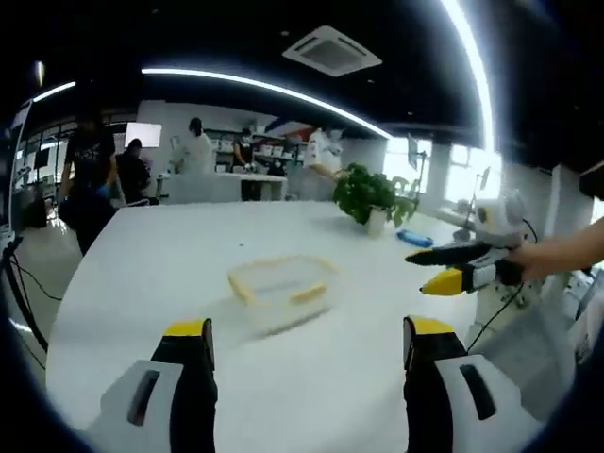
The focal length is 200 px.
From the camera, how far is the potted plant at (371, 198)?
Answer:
Looks like 79.0 cm.
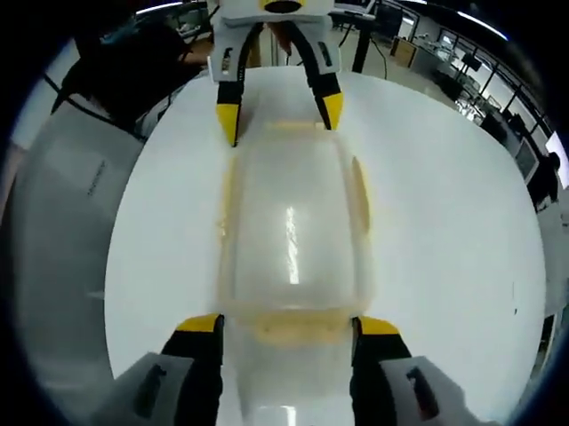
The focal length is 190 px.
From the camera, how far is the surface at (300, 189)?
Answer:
Looks like 15.9 cm.
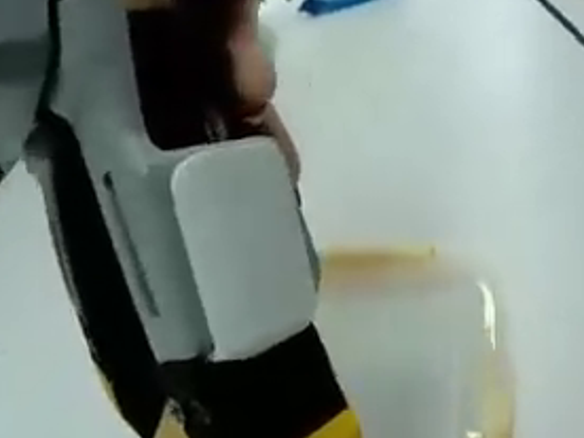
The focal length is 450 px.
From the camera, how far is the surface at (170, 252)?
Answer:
Looks like 6.7 cm.
